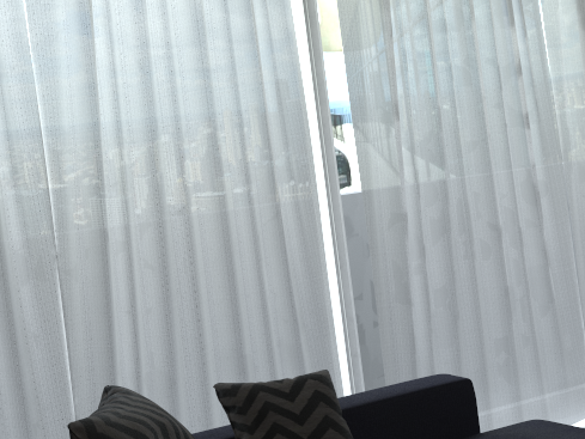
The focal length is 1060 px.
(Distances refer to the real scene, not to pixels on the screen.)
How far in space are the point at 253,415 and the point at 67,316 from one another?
2.85ft

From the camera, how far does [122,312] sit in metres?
3.97

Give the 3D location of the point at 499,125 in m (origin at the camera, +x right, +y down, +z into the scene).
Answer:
(0.94, -0.43, 4.75)

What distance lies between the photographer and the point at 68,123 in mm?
3909

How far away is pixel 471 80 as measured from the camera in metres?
4.66

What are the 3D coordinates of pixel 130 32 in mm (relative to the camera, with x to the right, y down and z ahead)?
(-615, -710, 3985)

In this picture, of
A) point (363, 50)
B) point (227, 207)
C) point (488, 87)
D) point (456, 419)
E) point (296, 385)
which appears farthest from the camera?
point (488, 87)

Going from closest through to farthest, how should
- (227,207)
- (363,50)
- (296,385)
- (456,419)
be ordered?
(296,385) → (456,419) → (227,207) → (363,50)

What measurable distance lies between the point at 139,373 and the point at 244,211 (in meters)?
0.75

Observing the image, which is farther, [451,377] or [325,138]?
[325,138]

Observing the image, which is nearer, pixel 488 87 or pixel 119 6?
pixel 119 6

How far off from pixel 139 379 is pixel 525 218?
1.94 meters

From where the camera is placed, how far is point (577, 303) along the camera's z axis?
494 centimetres

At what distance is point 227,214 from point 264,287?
0.34 meters

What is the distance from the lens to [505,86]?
15.7 feet

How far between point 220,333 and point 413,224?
97 centimetres

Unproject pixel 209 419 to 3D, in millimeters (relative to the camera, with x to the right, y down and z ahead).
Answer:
(-314, 758, 4090)

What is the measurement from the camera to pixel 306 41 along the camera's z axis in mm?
4444

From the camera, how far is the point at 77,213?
12.9ft

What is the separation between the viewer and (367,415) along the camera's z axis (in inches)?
145

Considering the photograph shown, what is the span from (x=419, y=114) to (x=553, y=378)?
137 cm

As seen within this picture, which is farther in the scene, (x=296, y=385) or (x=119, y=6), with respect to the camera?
(x=119, y=6)

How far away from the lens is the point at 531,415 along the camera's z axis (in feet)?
15.8
